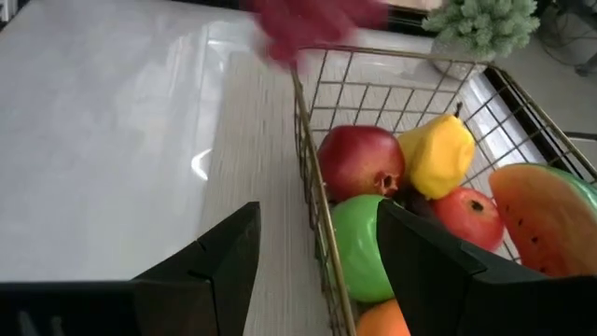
Operator: For the fingertips, which is closer: the round green fruit or the yellow pear?
Robot: The round green fruit
Operator: For the fingertips, which is closer: the red apple or the watermelon slice?
Robot: The red apple
